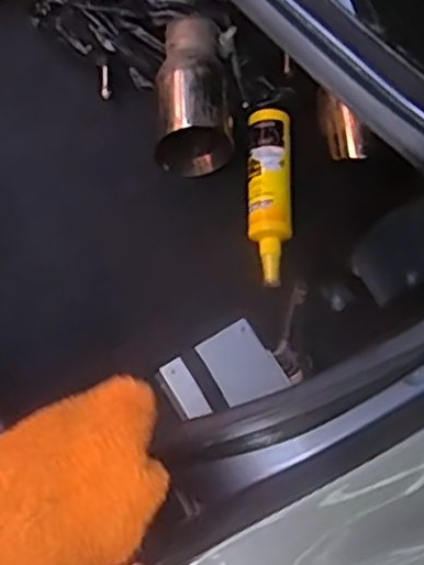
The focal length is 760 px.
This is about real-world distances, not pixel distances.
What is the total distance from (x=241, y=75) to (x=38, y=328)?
1.470 feet

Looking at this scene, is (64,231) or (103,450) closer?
(103,450)

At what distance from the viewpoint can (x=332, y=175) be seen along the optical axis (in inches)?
37.65

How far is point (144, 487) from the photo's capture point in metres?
0.361

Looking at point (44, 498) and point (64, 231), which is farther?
point (64, 231)

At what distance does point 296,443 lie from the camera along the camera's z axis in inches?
17.41

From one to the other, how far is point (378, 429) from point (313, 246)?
1.776 feet

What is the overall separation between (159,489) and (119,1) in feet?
2.395

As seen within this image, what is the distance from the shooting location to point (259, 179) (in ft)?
3.122

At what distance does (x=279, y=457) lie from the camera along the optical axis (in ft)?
1.450

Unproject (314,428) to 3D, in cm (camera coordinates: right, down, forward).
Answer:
(5.7, 8.1, 44.3)

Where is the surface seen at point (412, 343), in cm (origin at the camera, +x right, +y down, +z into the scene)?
(11.1, 3.3, 43.3)

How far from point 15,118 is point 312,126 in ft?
1.252

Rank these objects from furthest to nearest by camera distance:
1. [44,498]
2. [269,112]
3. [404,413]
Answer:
[269,112] > [404,413] > [44,498]

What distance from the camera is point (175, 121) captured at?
2.980 feet

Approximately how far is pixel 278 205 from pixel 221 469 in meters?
0.539

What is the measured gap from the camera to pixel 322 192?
966 millimetres

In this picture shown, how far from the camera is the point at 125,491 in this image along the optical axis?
0.358 metres

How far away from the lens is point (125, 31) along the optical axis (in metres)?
0.974

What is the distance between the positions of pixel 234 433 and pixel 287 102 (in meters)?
0.670

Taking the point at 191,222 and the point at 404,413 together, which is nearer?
the point at 404,413

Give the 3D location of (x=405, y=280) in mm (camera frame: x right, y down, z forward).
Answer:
(113, -2, 454)

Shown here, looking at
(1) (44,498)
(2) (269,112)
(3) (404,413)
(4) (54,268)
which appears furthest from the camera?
(2) (269,112)
